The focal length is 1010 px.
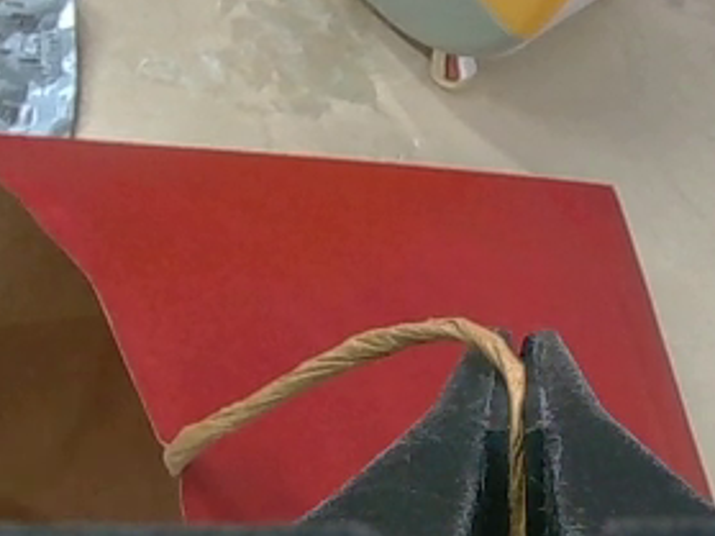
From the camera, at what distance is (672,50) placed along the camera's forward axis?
1.896 ft

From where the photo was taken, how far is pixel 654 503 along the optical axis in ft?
0.266

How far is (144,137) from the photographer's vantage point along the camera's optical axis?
490 mm

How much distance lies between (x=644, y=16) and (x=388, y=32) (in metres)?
0.162

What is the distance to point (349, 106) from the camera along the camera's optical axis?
0.519m

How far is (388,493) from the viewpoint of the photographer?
3.44 inches

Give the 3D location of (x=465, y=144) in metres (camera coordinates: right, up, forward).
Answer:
(0.057, 0.064, 0.524)

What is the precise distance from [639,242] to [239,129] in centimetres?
21.4

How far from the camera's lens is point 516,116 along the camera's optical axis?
1.764 feet

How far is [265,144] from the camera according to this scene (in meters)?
0.501

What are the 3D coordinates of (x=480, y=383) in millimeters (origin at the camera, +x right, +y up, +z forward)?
(15, -14, 119)

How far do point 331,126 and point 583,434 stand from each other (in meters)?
0.423

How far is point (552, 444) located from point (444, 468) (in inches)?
0.45

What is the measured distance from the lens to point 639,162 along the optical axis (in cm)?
54.2

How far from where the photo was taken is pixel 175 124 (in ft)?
1.625

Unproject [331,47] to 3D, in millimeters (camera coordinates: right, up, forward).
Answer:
(-12, 115, 530)
